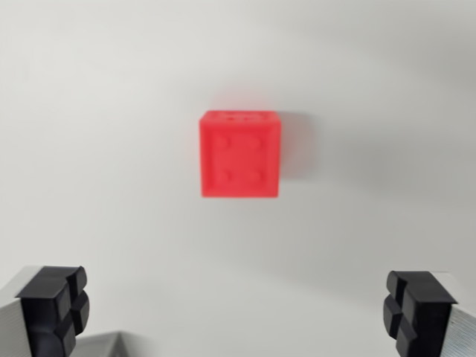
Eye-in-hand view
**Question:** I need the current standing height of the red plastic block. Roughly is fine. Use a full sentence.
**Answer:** The red plastic block rises 2 inches from the table.

